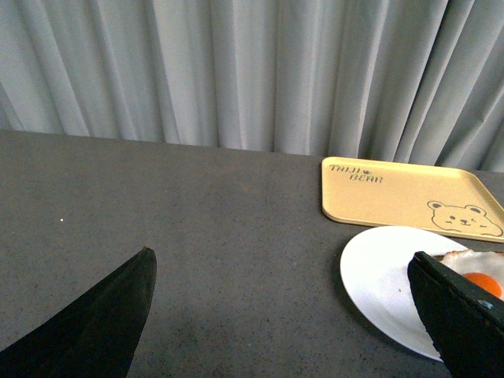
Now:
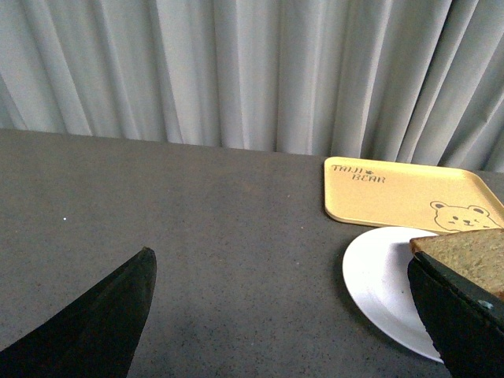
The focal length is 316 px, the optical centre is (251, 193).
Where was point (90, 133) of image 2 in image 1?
[88, 134]
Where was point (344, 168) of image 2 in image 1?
[342, 168]
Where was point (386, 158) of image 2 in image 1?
[383, 158]
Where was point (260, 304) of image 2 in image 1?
[257, 304]
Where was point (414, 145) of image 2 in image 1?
[412, 145]
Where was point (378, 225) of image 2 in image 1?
[375, 225]
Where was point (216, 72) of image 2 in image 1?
[213, 73]
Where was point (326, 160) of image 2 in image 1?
[323, 160]
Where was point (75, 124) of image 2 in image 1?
[72, 125]
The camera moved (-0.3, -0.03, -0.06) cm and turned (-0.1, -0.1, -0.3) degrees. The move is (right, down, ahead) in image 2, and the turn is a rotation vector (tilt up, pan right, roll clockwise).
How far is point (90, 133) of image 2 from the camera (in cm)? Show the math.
In image 1: (88, 134)
Lens distortion: small
Corrected for the turn = (88, 134) rotated by (0.1, 0.1, 0.3) degrees = (89, 133)
Disparity in x = 89 - 90 = -1 px, too small to triangulate
Depth ≈ 79.9 cm
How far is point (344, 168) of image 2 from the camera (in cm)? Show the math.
In image 1: (342, 168)
Lens distortion: small
Corrected for the turn = (342, 168) rotated by (0.1, 0.1, 0.3) degrees = (343, 168)
Disparity in x = 343 - 344 = -1 px, too small to triangulate
Depth ≈ 66.9 cm
